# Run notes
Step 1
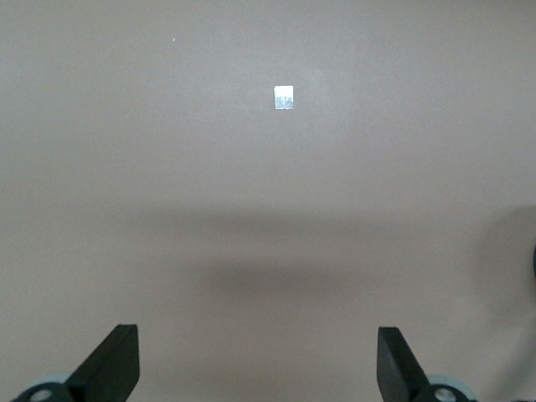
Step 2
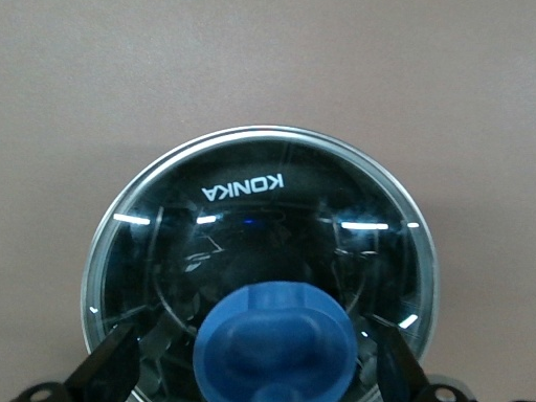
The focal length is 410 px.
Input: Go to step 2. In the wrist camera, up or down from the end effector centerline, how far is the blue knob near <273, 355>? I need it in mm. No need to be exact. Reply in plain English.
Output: 5mm down.
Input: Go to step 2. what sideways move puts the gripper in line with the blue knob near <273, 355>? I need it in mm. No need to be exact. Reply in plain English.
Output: About 6mm right, I think.
